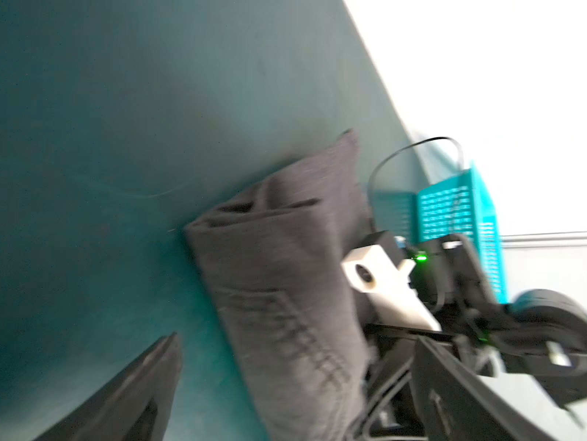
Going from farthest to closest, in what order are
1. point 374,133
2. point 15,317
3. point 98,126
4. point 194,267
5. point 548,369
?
point 374,133
point 548,369
point 194,267
point 98,126
point 15,317

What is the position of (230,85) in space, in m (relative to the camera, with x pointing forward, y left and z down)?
(0.188, 0.048, -0.097)

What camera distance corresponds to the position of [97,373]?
0.116 meters

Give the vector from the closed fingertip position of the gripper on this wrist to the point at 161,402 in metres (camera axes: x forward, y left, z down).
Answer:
(-0.008, 0.048, 0.010)

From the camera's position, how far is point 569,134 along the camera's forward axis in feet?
1.388

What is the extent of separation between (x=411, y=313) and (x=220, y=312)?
0.152 meters

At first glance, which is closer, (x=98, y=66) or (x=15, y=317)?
(x=15, y=317)

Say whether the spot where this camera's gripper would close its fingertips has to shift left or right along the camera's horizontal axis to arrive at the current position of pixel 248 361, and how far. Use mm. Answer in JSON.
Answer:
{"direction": "left", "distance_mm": 28}

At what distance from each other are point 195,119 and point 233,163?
0.036 meters

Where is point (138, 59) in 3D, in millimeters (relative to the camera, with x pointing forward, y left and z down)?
(143, 90, -88)

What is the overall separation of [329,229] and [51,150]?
0.435 feet

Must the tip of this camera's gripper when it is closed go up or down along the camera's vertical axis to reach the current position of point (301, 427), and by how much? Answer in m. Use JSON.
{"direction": "down", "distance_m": 0.058}

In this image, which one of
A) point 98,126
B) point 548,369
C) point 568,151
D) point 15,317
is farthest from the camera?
point 568,151

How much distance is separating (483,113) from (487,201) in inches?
7.44

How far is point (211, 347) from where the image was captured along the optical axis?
0.155 metres

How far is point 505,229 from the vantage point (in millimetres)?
673

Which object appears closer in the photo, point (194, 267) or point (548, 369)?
point (194, 267)

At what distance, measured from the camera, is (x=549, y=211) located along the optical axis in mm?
576

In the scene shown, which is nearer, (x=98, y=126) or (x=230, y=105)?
(x=98, y=126)

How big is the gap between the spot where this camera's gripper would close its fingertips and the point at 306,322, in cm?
2.8

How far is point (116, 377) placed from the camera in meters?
0.072

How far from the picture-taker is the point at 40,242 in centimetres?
10.8

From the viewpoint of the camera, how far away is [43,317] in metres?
0.106

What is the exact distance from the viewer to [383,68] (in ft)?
1.392

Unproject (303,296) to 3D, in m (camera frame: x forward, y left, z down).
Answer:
(0.122, -0.005, 0.035)

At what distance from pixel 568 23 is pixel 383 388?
486 mm

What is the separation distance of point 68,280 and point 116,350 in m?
0.038
